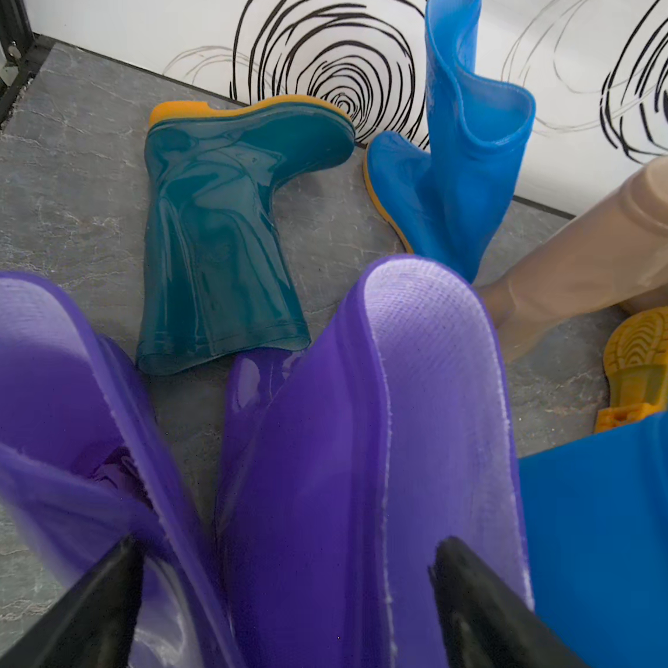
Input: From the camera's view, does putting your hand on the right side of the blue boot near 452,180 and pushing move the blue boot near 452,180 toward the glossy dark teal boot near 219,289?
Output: Yes
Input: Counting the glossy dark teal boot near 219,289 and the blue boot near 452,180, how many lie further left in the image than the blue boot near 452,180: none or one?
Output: One
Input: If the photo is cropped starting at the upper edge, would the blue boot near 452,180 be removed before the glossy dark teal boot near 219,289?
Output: Yes
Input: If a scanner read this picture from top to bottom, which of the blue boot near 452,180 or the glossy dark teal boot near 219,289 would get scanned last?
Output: The glossy dark teal boot
